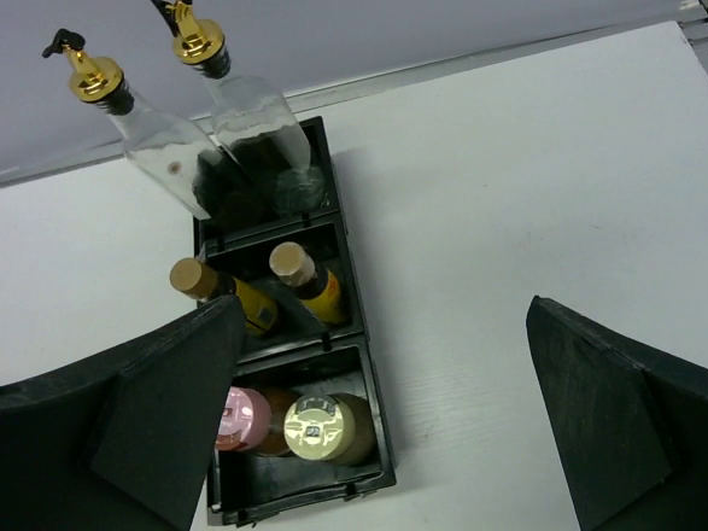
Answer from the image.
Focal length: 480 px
Ignoring sideways offset, the black tray at (250, 488) is ahead of the fingertips along the tool axis by 31 mm.
The distance separating the short condiment bottle at (328, 429) from the fingertips is 235 mm.
Relative to my fingers, the black tray at (250, 488) is on my left.
